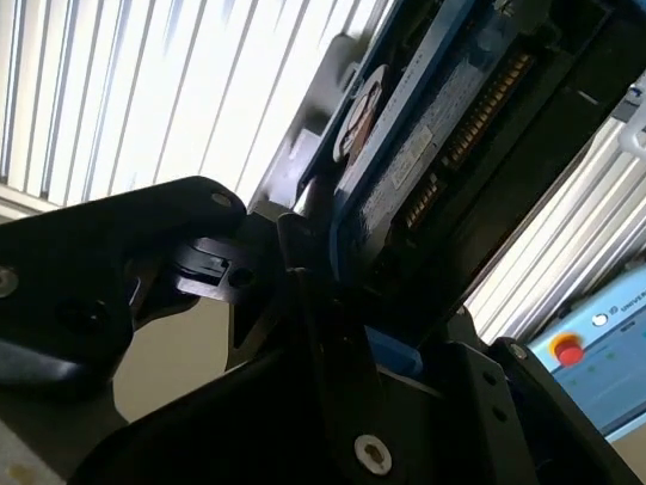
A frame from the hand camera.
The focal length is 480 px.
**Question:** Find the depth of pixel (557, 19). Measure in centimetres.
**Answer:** Depth: 8.3 centimetres.

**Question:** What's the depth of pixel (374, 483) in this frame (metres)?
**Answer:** Estimated at 0.061 metres.

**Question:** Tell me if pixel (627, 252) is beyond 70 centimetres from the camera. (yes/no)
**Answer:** no

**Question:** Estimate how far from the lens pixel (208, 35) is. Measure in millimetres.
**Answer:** I'd estimate 416 millimetres.

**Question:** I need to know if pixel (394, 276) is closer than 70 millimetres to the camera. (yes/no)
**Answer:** no

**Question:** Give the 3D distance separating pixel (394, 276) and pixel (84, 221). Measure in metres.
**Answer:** I get 0.063 metres.

